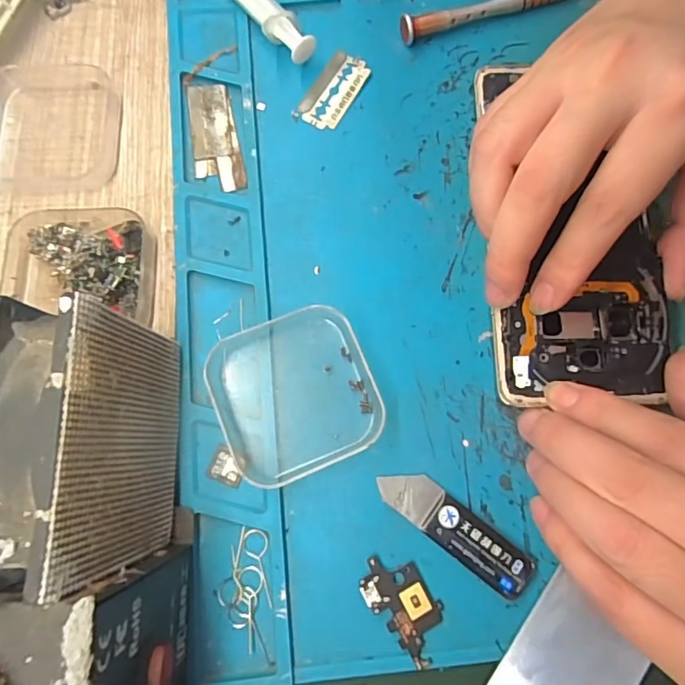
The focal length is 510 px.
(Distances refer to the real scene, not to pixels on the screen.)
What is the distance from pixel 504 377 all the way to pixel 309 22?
0.203 meters

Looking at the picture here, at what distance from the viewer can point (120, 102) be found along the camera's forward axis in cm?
25.7

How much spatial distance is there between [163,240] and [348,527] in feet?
0.508

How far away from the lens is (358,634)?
0.208 meters

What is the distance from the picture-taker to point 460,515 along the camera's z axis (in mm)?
211

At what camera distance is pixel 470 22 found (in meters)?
0.247

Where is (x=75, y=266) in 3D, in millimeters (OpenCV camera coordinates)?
(-115, -33, 222)

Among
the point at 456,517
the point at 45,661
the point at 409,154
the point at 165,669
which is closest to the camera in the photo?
the point at 45,661

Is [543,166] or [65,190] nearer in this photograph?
[543,166]

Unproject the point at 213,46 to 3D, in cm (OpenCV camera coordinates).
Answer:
(-6.5, -15.0, 25.0)

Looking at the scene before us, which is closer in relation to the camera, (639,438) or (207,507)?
(639,438)

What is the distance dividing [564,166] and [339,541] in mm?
168

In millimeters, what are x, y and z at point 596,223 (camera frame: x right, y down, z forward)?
(93, -44, 181)

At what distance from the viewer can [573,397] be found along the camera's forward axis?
0.204 metres

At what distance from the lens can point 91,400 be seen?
186 millimetres

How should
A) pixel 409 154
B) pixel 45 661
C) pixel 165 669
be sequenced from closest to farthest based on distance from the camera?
pixel 45 661 → pixel 165 669 → pixel 409 154

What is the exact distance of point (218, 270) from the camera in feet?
0.763

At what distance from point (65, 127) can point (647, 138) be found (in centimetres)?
26.3

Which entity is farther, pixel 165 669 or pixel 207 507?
pixel 207 507

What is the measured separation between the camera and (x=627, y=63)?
16.3 centimetres

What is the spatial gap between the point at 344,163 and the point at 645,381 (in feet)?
0.540

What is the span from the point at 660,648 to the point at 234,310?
0.196 m

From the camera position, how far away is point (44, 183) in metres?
0.250
